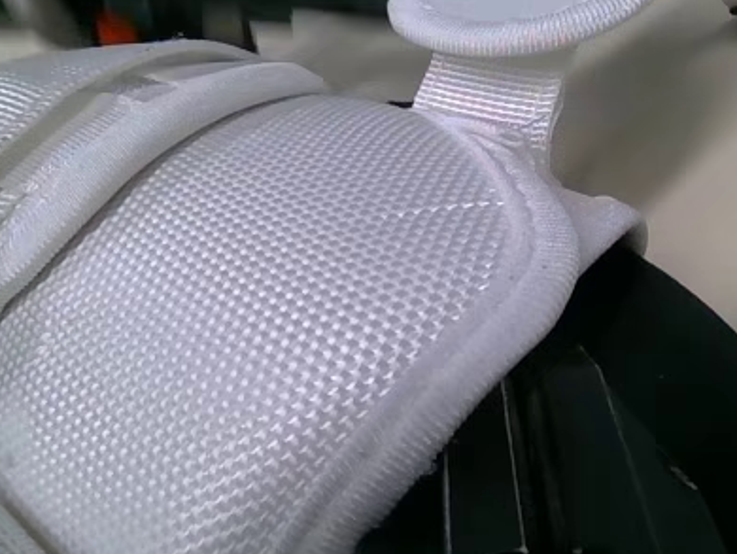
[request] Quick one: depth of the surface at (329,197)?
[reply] 8.4 centimetres
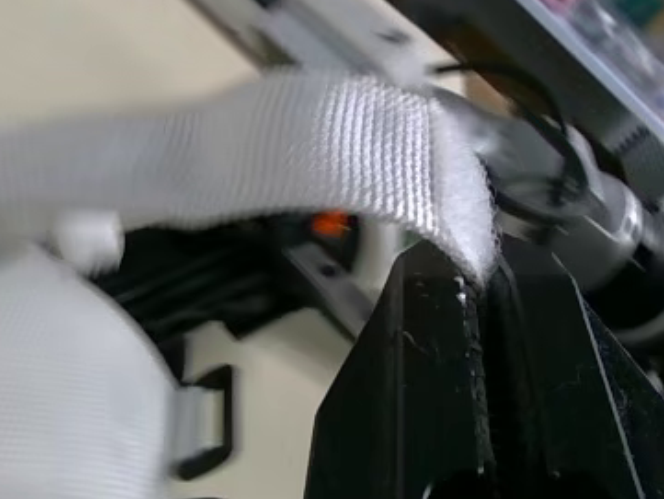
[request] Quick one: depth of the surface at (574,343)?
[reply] 6.8 centimetres
